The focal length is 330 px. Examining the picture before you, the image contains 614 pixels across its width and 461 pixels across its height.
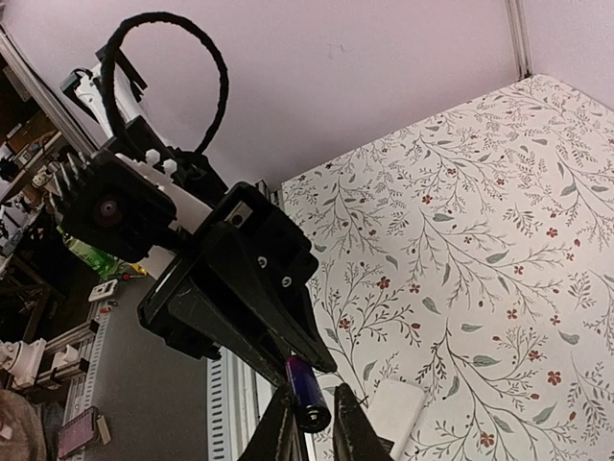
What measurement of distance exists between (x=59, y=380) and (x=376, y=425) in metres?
0.781

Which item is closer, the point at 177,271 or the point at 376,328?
the point at 177,271

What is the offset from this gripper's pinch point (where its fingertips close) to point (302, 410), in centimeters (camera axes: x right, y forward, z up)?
(-0.3, -1.8, 0.5)

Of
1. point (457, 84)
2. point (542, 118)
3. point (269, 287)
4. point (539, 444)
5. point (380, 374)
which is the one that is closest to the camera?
point (269, 287)

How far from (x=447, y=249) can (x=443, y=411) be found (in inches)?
8.61

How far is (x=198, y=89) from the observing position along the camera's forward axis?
1.978 feet

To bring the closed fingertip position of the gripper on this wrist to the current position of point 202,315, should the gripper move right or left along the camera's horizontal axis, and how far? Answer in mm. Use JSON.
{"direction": "left", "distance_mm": 50}

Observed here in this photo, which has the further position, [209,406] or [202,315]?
[209,406]

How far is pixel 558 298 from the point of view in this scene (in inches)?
11.88

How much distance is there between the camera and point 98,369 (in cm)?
57.1

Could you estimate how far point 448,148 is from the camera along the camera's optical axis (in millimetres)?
561

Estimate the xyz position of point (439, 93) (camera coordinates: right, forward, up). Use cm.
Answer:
(30.8, 68.2, 31.5)

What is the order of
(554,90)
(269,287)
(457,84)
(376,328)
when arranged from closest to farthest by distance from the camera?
(269,287) < (376,328) < (554,90) < (457,84)

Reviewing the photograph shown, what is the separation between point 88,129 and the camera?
0.589 m

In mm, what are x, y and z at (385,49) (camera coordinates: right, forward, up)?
(161, 605, 375)

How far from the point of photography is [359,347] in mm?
388

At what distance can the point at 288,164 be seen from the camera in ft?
2.445

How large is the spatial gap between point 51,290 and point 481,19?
3756 millimetres

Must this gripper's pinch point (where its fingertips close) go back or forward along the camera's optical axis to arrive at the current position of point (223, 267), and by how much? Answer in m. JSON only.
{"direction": "forward", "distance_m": 0.050}

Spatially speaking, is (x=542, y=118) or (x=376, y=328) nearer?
(x=376, y=328)

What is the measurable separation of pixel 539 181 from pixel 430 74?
14.56 inches

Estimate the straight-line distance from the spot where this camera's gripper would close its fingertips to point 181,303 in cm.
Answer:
8.5

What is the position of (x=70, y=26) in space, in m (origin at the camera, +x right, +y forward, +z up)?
(-0.472, 0.443, 0.400)

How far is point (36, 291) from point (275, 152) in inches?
130.84

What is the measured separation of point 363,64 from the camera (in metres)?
0.622

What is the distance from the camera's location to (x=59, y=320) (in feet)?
7.836

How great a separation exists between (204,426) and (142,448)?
139 millimetres
